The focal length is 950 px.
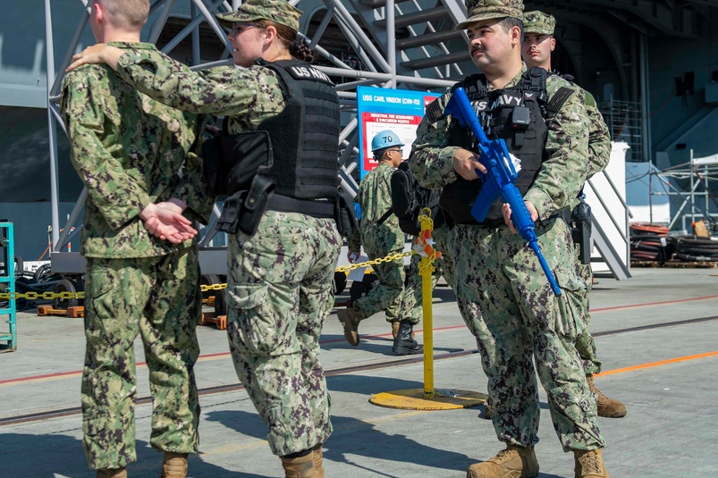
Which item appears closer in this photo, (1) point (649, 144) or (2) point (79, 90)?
(2) point (79, 90)

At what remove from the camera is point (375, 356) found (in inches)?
317

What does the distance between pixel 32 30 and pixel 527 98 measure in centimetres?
1621

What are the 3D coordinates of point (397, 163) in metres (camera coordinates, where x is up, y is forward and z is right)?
(0.64, 8.14, 0.33)

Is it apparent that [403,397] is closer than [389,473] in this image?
No

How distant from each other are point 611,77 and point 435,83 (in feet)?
116

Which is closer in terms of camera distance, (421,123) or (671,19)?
(421,123)

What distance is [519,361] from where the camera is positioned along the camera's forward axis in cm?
409

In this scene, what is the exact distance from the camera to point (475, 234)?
407 centimetres

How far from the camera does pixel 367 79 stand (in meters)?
12.9

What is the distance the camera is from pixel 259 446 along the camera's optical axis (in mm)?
4825

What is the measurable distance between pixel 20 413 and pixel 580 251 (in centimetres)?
365

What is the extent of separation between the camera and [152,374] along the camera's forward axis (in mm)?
3840

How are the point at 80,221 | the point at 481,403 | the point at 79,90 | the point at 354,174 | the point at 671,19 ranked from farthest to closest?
the point at 671,19
the point at 80,221
the point at 354,174
the point at 481,403
the point at 79,90

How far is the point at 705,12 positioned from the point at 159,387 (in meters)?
43.7

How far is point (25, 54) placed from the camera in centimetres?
1831

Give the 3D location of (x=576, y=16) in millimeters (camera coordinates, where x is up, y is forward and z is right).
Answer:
(9891, 42175, 9654)

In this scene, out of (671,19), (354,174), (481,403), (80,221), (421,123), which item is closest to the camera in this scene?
(421,123)

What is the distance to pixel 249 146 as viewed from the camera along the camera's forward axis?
3642mm

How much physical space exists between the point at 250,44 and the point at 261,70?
213 millimetres

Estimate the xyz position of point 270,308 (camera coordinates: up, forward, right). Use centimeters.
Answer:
(-26, 360, -34)

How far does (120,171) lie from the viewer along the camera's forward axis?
3.69 m

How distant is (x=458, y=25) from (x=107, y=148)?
159cm
